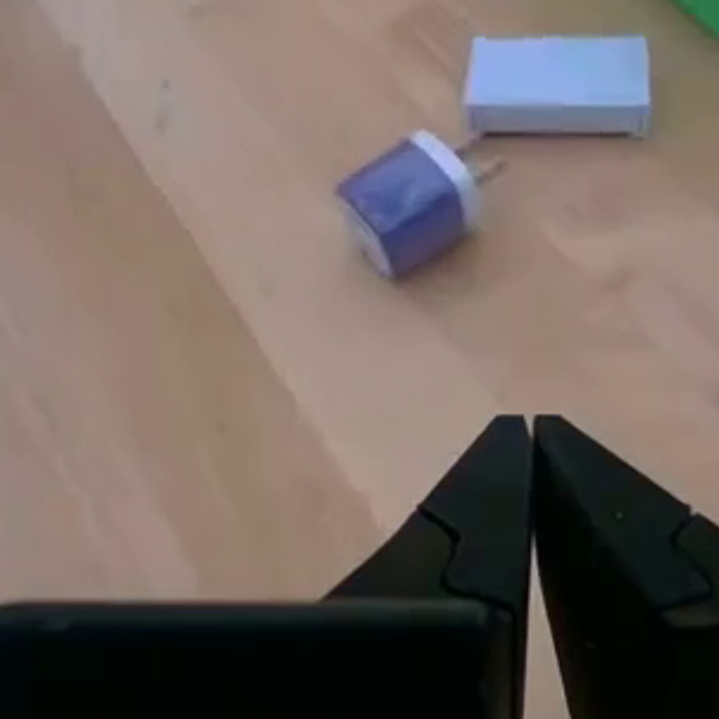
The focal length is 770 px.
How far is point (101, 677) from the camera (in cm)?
3.5
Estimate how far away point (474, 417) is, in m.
0.219
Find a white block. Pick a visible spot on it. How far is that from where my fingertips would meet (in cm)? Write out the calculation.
Where the fingertips would meet: pixel (528, 444), depth ≈ 10.9 cm
White block: pixel (555, 84), depth ≈ 26.1 cm
Ahead = object depth - fingertip depth = 26.1 - 10.9 = 15.2 cm
Right of the fingertips ≈ 2.4 cm
Down from the fingertips ≈ -9.6 cm
Total distance = √(ahead² + right² + down²) = √(15.2² + 2.4² + (-9.6)²) = 18.1 cm
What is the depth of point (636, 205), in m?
0.253
